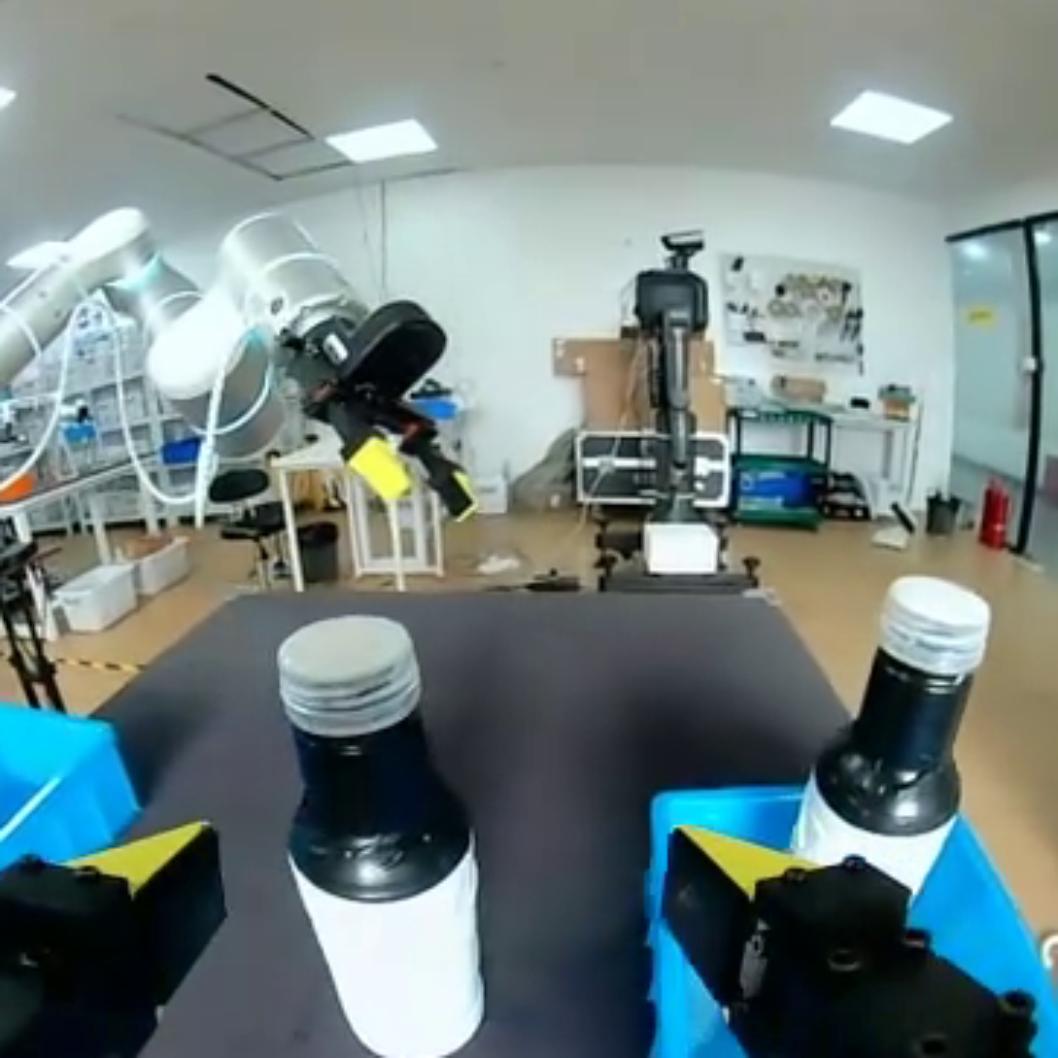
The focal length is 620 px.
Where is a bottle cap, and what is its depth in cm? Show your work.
Position in the image: (345, 668)
Opposite edges: (280, 690), (414, 663)
Span in pixels = √((414 - 280)² + (690 - 663)²) = 137 px
Real span ≈ 3.8 cm
Depth = focal length · real span / span in pixels = 620 · 3.8 / 137 = 17.2 cm
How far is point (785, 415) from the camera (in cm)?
359.4
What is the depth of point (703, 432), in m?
3.28
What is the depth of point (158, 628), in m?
2.60
